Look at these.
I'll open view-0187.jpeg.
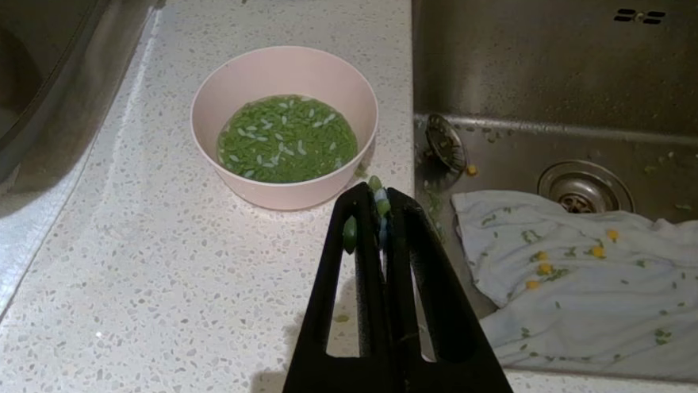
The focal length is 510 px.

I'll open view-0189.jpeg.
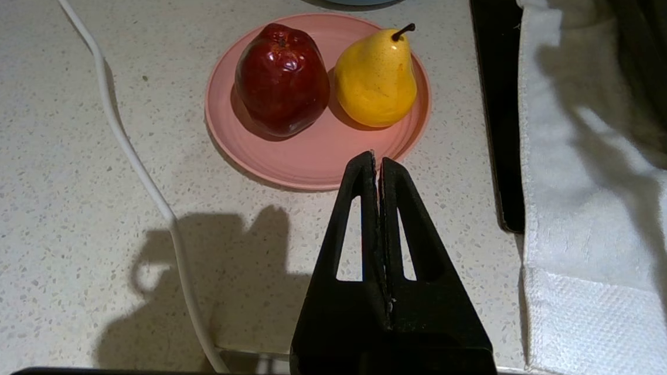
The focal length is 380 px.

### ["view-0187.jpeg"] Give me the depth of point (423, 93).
Point (423, 93) sits about 656 millimeters away.

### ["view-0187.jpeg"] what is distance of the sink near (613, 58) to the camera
About 601 millimeters.

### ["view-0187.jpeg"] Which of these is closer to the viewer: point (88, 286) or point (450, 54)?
Point (88, 286), by the look of it.

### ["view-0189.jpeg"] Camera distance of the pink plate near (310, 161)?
I'd say 324 millimeters.

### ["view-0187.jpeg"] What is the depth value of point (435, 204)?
Maybe 611 millimeters.

